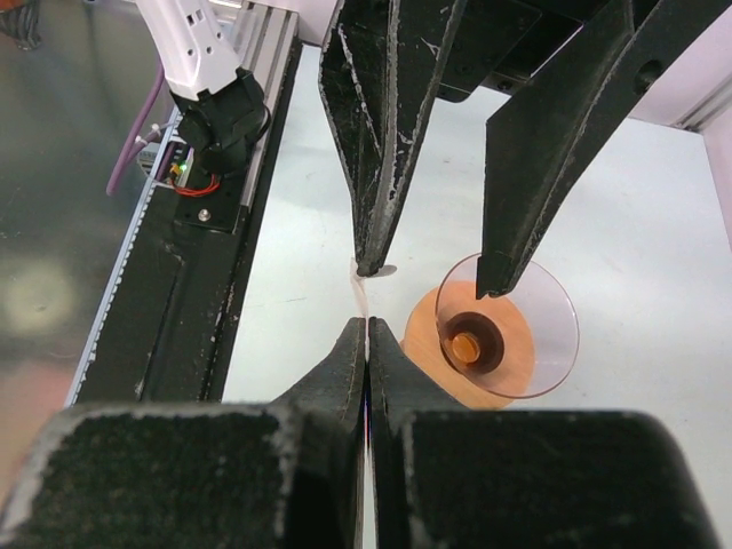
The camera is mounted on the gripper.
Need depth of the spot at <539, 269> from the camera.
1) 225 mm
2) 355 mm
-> 2)
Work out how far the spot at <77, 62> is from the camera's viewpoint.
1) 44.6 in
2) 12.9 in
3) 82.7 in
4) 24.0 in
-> 4)
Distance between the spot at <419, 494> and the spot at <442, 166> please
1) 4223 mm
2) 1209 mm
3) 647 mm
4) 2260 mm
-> 3)
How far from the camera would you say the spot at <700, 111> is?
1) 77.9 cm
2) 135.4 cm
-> 1)
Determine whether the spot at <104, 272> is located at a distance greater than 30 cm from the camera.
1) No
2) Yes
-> 2)
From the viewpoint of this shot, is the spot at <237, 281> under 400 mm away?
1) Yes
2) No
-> 2)
